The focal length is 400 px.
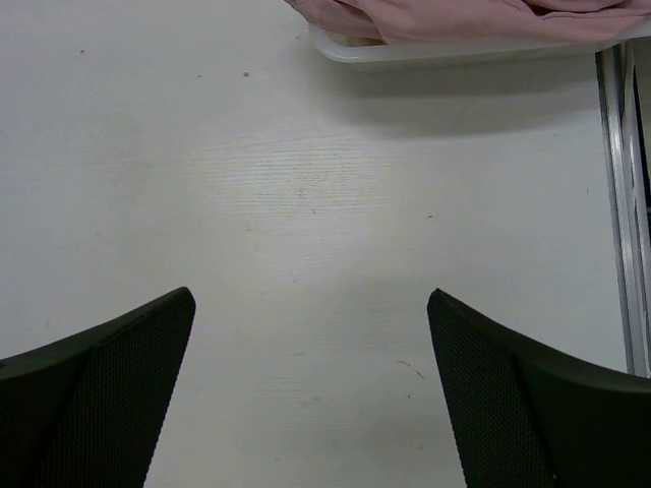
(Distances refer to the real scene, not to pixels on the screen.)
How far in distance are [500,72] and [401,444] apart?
0.423 metres

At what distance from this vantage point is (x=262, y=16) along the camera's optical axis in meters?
0.461

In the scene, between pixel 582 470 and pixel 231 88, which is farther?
pixel 231 88

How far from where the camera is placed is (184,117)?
1.522 feet

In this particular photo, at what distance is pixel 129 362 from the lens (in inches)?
3.99

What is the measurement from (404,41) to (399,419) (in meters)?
0.374

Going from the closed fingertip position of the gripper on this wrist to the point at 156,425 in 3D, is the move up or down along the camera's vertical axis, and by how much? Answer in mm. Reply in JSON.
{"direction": "down", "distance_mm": 36}

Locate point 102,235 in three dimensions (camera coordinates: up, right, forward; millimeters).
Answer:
(18, -264, 466)

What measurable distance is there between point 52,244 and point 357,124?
387 millimetres

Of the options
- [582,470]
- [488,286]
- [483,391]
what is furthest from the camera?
[488,286]

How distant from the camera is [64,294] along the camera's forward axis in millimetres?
467

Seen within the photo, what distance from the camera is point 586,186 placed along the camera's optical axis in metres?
0.424

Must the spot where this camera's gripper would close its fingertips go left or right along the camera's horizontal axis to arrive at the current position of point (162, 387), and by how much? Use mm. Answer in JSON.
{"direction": "left", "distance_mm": 44}

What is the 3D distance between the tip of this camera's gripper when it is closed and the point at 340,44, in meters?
0.279

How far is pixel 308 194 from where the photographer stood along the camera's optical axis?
1.470 feet

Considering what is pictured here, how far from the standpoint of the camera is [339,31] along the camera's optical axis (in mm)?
331

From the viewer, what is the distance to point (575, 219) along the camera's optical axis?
0.423 metres

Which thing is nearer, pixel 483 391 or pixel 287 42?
pixel 483 391

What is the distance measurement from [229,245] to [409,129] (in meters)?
0.240

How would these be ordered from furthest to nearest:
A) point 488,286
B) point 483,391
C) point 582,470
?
point 488,286 → point 483,391 → point 582,470

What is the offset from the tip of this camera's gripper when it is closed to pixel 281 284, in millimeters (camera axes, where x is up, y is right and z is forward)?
(-21, -43, 297)

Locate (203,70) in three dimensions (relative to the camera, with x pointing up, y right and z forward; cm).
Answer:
(21.1, -14.3, 46.4)

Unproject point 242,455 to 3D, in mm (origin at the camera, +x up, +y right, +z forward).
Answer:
(-231, -93, 443)

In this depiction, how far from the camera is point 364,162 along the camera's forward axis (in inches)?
17.49

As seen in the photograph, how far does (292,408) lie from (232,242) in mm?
197

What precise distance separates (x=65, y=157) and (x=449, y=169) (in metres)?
0.451

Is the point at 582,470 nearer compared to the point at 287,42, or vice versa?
the point at 582,470
